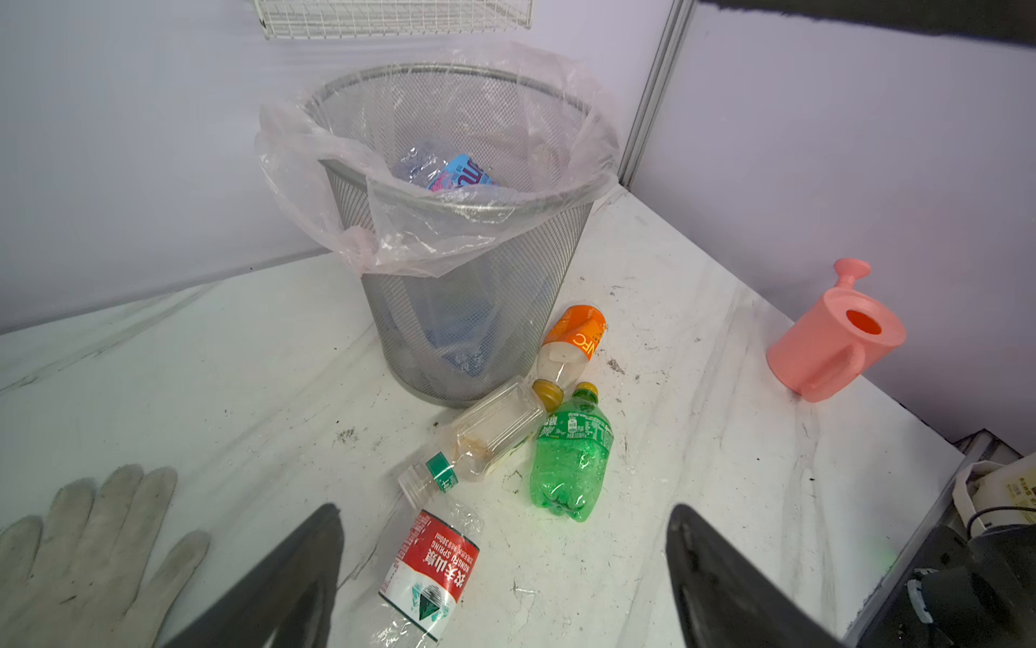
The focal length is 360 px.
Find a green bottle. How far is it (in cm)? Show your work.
Pixel: (573, 446)
Opposite edges: (557, 514), (588, 383)
Size in the image = √((588 − 557)² + (514 − 383)²) = 135 px
Actual size ≈ 14.7 cm
Distance = focal length × actual size / size in the image = 360 × 14.7 / 135 = 39.2 cm
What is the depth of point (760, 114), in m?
0.632
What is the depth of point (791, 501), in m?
0.421
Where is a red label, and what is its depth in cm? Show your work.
Pixel: (437, 552)
Opposite edges: (410, 533), (469, 575)
Size in the image = √((469 − 410)² + (575 − 533)²) = 72 px
Actual size ≈ 5.9 cm
Distance = focal length × actual size / size in the image = 360 × 5.9 / 72 = 29.5 cm
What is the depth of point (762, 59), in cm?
60.4
